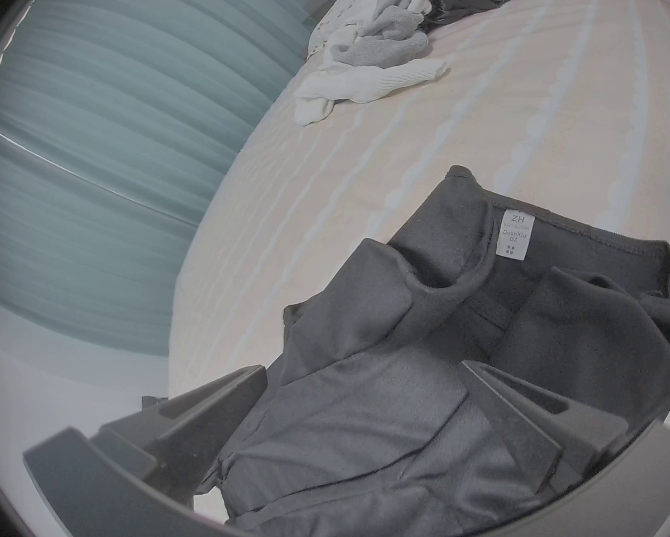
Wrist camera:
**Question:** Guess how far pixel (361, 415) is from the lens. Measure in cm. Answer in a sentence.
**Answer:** The range from the camera to pixel (361, 415) is 14 centimeters.

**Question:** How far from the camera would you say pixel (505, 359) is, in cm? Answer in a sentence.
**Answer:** The depth of pixel (505, 359) is 9 centimeters.

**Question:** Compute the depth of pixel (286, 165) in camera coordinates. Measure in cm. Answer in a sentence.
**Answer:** The range from the camera to pixel (286, 165) is 39 centimeters.

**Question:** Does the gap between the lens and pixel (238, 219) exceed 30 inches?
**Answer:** No.

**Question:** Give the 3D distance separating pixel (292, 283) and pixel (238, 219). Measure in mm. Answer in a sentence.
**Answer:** The actual distance between pixel (292, 283) and pixel (238, 219) is close to 340 millimeters.

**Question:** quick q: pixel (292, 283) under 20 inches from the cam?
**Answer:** Yes.

